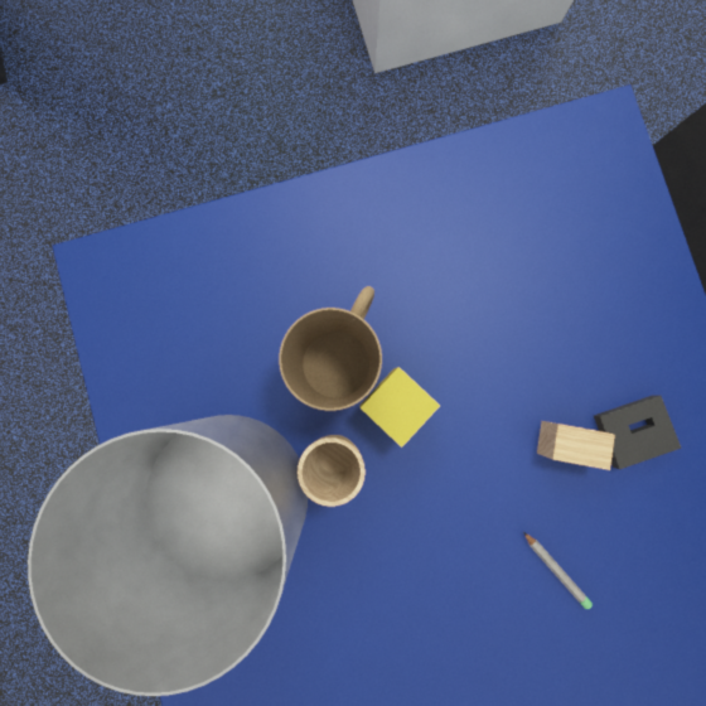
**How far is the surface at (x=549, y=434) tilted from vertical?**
About 0°

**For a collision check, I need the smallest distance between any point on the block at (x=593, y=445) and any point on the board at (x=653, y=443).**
About 0.005 m

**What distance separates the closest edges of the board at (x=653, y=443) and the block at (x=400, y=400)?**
About 0.156 m

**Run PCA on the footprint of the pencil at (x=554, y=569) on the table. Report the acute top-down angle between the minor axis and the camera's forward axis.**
About 49°

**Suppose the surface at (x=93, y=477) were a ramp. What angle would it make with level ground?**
About 89°

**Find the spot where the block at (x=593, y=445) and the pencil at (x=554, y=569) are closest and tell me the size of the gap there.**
About 0.073 m

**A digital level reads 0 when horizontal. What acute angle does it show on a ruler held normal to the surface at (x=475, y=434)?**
About 90°

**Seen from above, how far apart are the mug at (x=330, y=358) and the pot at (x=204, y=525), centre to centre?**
About 0.161 m

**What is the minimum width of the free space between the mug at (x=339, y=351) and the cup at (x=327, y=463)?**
About 0.022 m

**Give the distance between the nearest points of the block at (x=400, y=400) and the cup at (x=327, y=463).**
About 0.026 m

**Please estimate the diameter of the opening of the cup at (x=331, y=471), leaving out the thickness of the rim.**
About 0.044 m

